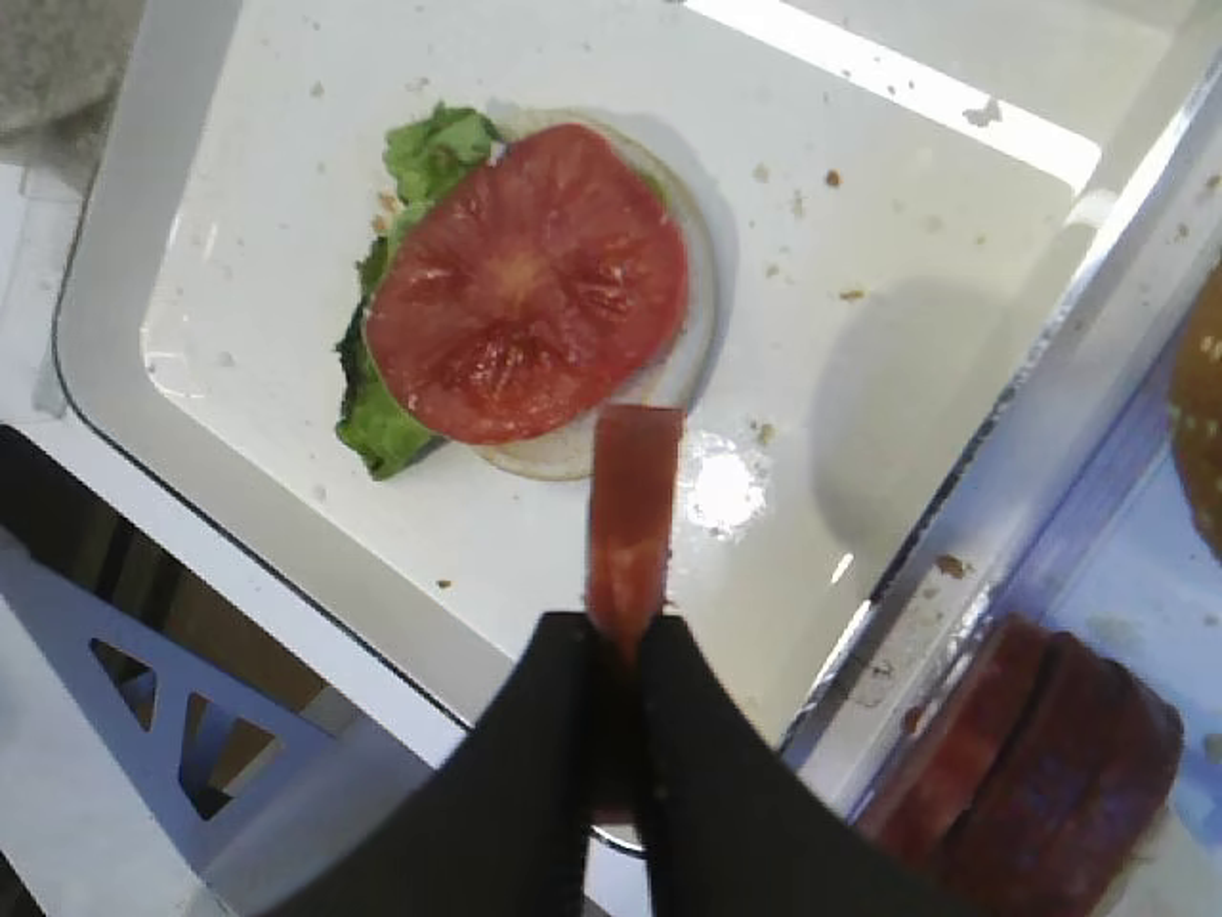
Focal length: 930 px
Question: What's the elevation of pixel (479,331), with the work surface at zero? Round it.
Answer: 3cm.

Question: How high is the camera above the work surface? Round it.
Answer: 23cm.

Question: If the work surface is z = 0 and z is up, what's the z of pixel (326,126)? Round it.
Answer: 0cm.

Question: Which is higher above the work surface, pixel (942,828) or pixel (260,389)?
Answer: Pixel (942,828).

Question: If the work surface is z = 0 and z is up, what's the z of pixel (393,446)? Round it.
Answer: 2cm.

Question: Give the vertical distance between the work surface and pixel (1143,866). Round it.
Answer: 5cm.

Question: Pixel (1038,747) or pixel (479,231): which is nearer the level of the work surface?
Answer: Pixel (479,231).

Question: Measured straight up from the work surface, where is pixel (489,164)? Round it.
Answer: 3cm.

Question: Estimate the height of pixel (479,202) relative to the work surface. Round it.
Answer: 3cm.

